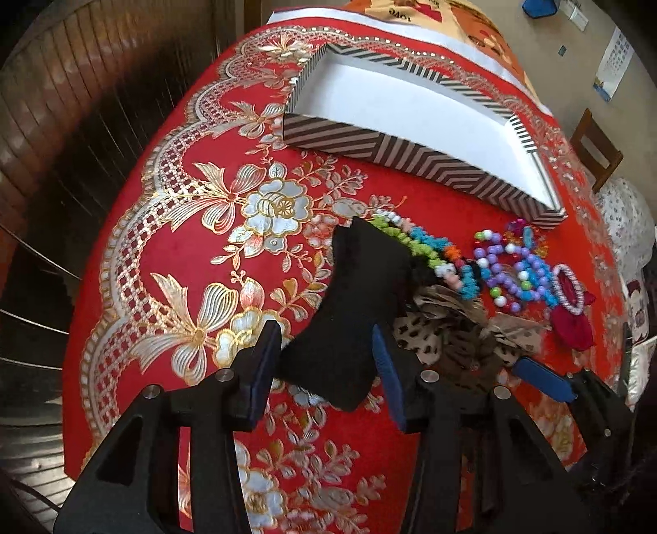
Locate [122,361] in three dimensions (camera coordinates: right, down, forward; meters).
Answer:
(-0.139, 0.063, 0.123)

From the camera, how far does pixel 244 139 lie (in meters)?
0.202

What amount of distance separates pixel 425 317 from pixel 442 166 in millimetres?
128

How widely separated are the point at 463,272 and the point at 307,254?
0.349 ft

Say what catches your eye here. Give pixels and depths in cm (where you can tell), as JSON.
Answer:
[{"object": "wooden chair", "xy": [595, 148]}, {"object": "black fabric bow", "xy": [352, 311], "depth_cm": 13.0}]

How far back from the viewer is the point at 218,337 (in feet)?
0.464

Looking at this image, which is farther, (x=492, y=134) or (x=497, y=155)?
(x=492, y=134)

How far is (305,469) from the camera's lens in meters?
0.118

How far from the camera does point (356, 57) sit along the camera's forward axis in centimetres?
26.9

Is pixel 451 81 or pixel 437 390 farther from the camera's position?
pixel 451 81

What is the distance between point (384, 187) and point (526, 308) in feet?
0.572

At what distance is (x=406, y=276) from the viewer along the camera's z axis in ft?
0.473

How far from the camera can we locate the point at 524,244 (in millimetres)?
198

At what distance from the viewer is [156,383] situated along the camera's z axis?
0.123 m

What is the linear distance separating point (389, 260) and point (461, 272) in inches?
2.22

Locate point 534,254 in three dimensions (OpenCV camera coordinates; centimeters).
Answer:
(21.6, -1.5, 19.6)

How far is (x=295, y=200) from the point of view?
18.3 centimetres

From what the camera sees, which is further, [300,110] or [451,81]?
[451,81]
